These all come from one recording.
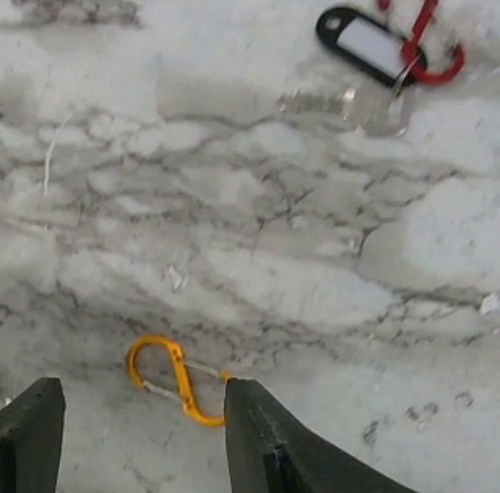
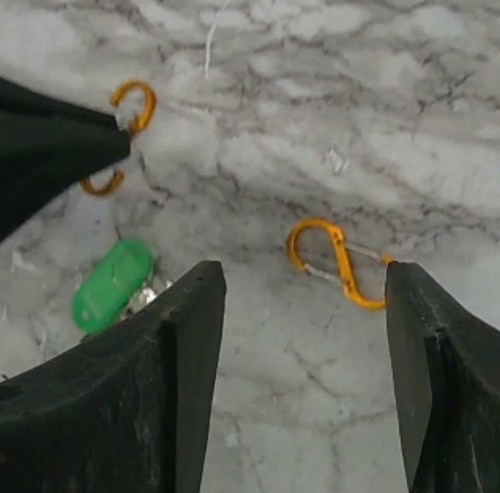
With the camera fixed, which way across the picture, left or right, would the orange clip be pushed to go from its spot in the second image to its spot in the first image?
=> left
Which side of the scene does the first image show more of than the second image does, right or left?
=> right
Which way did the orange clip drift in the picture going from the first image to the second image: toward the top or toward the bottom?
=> toward the top
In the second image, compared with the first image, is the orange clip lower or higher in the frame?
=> higher
